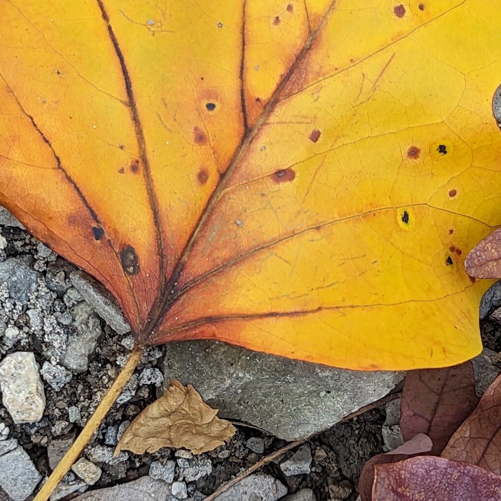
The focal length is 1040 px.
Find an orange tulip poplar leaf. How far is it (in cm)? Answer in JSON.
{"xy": [260, 51], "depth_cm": 20.2}
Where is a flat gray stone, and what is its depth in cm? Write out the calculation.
Location: (274, 387)
Edges: (164, 367), (394, 387)
Size in the image = √((394 − 164)² + (387 − 367)²) = 231 px
True size ≈ 5.0 cm
Depth = focal length × true size ÷ size in the image = 1040 × 5.0 ÷ 231 = 22.5 cm
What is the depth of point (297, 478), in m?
0.23
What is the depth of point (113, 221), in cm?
20.4
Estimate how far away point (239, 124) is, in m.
0.20
